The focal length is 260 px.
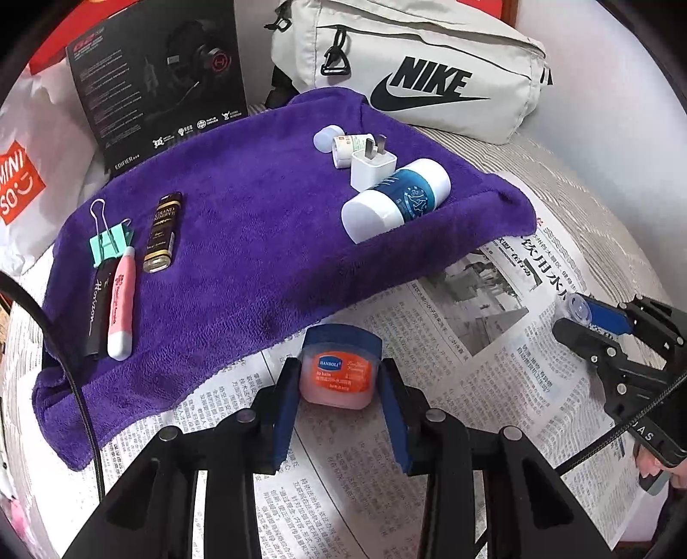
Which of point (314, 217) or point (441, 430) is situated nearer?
point (441, 430)

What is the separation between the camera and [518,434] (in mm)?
62

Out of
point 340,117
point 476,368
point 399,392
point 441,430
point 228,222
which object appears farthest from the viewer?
point 340,117

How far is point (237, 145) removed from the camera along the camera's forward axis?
0.689 ft

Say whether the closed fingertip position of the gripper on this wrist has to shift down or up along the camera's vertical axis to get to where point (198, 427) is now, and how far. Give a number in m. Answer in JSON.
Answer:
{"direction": "down", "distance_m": 0.030}

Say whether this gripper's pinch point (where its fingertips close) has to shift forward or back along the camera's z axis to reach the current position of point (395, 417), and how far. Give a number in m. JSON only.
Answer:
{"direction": "back", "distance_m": 0.046}

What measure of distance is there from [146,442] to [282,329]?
0.345 ft

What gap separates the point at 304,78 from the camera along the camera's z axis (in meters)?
0.225

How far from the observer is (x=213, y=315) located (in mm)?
134

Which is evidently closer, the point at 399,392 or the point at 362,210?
the point at 399,392

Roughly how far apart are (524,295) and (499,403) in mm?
78

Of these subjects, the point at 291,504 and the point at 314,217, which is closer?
the point at 291,504

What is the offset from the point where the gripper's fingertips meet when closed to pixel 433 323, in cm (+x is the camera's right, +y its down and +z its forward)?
(5.2, -2.1, 0.8)

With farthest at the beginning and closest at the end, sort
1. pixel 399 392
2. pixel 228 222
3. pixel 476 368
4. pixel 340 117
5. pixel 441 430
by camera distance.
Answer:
1. pixel 340 117
2. pixel 228 222
3. pixel 476 368
4. pixel 399 392
5. pixel 441 430

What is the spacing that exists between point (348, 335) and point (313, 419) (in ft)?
0.141

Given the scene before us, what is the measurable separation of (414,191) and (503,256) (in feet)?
0.281

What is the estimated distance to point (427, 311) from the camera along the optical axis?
14.3cm

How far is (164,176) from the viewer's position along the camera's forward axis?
0.188m

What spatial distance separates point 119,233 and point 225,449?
0.191 metres

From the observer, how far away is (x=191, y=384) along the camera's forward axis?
11.1 centimetres

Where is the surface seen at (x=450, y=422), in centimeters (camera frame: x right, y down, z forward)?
(3.5, 3.9, 7.2)

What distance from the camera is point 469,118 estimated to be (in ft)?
0.777

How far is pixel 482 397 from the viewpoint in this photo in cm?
11.6

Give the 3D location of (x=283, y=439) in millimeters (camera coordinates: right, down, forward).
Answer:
(-18, 46, 77)

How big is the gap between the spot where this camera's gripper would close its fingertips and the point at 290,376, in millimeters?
35

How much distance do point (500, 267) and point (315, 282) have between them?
0.133 meters

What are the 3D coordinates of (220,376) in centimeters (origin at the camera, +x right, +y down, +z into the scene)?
(-6.1, 4.0, 12.2)
